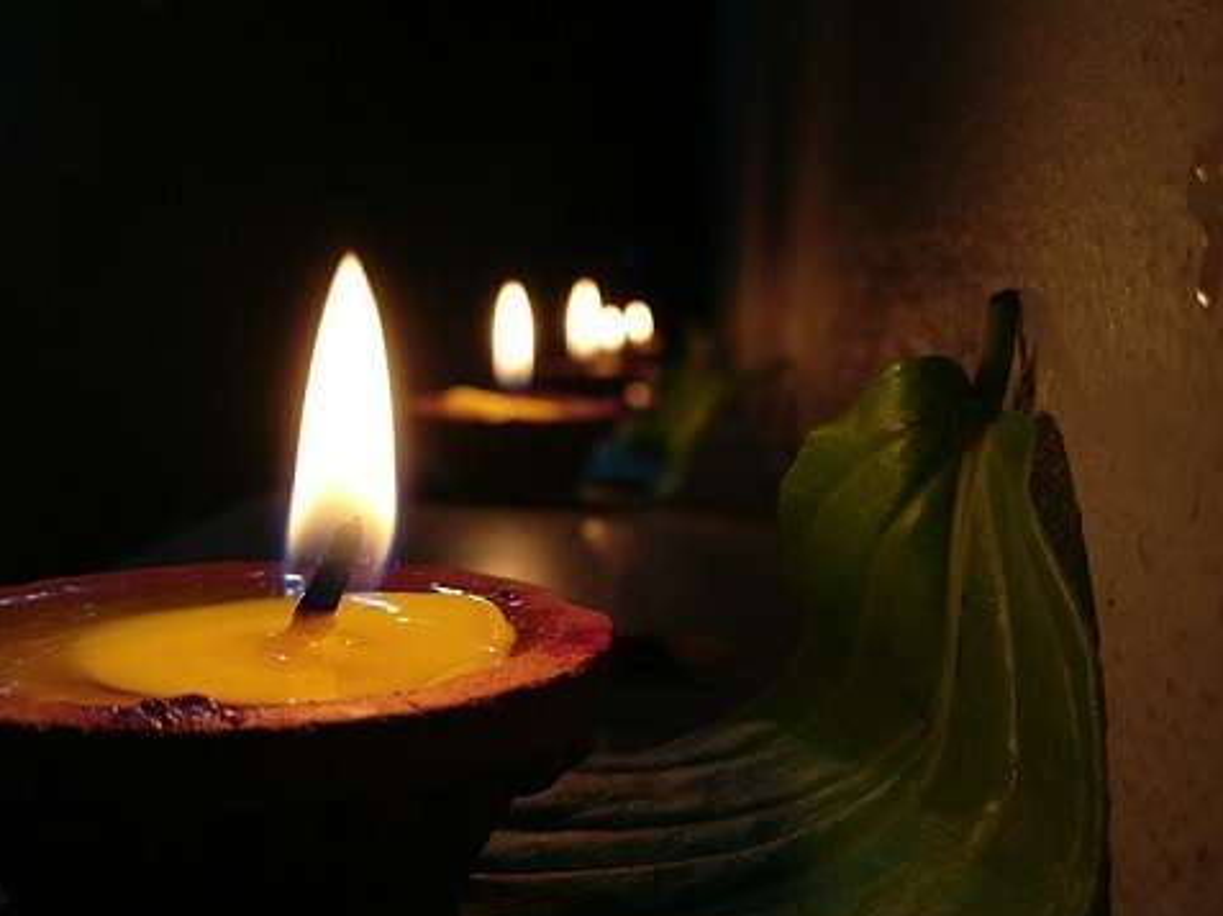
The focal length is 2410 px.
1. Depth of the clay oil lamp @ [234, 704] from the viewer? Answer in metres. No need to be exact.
The clay oil lamp @ [234, 704] has a depth from the camera of 0.20 metres.
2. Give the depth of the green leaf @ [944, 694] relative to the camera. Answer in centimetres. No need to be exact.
Along the camera's viewing axis, the green leaf @ [944, 694] is 24 centimetres out.
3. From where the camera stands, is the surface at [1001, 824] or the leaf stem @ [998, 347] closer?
Of the surface at [1001, 824] and the leaf stem @ [998, 347], the camera is closer to the surface at [1001, 824].
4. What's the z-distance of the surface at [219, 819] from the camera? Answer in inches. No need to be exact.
The camera sees the surface at [219, 819] at a depth of 7 inches.
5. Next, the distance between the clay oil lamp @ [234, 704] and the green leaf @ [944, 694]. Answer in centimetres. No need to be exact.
The distance separating the clay oil lamp @ [234, 704] and the green leaf @ [944, 694] is roughly 8 centimetres.
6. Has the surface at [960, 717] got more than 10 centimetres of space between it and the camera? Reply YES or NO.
YES
